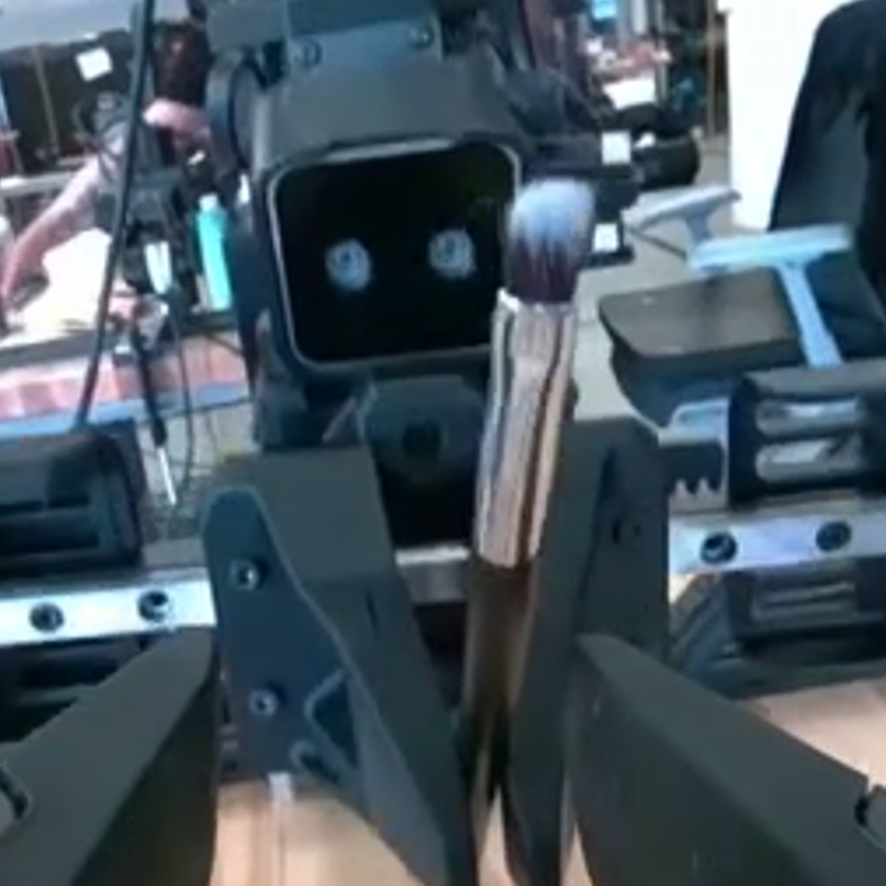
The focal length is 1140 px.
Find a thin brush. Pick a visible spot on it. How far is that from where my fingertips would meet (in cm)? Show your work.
Where the fingertips would meet: pixel (406, 704), depth ≈ 11.0 cm
Thin brush: pixel (509, 520), depth ≈ 14.3 cm
Forward = object depth − fingertip depth = 14.3 − 11.0 = 3.3 cm
Right of the fingertips ≈ 1.6 cm
Down from the fingertips ≈ -1.7 cm
Distance = √(forward² + right² + down²) = √(3.3² + 1.6² + (-1.7)²) = 4.0 cm
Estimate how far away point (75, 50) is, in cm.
484.1
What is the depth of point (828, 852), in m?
0.065
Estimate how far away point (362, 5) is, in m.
0.241
